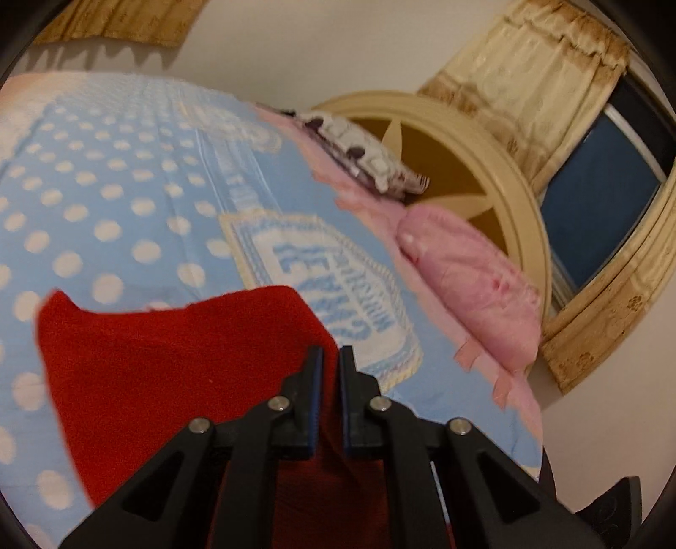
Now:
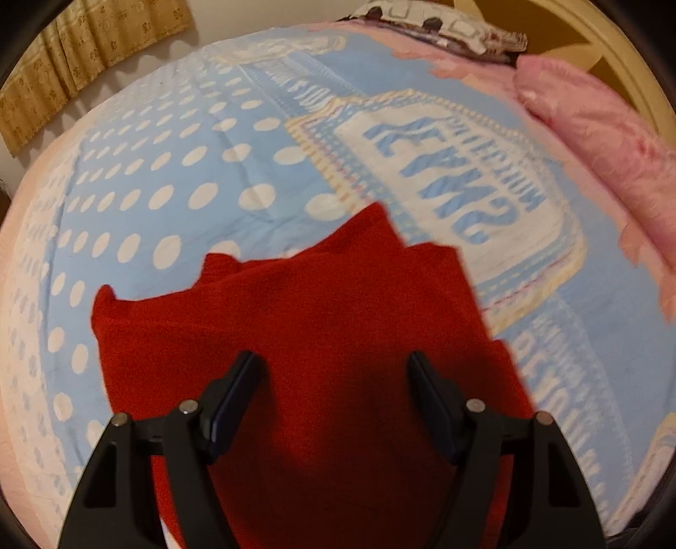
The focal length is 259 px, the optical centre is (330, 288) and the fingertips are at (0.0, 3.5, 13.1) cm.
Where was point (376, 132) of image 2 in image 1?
[282, 249]
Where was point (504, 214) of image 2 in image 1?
[360, 332]
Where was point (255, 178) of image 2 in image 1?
[191, 256]
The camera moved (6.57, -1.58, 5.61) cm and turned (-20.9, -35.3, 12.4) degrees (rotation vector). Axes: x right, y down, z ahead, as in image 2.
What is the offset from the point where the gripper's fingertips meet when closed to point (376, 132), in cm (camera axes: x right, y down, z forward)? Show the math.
Same point in image 1: (282, 249)
Lens distortion: too large to triangulate
Depth by eye ≈ 23.5 cm
Right of the camera ≈ 4.9 cm
Down from the camera ≈ -16.5 cm
Offset = (right, down, depth) - fingertips = (4.9, -16.5, 23.5) - (0.0, 3.5, 13.1) = (4.9, -20.0, 10.4) cm
Is that point where the fingertips would close? no
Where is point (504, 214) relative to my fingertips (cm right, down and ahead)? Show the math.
Same point in image 1: (360, 332)
Lens distortion: too large to triangulate
Depth by eye ≈ 19.6 cm
Right of the camera ≈ 16.4 cm
Down from the camera ≈ -6.9 cm
Offset = (right, down, depth) - fingertips = (16.4, -6.9, 19.6) - (0.0, 3.5, 13.1) = (16.4, -10.4, 6.5) cm
Is that point where the fingertips would close? no
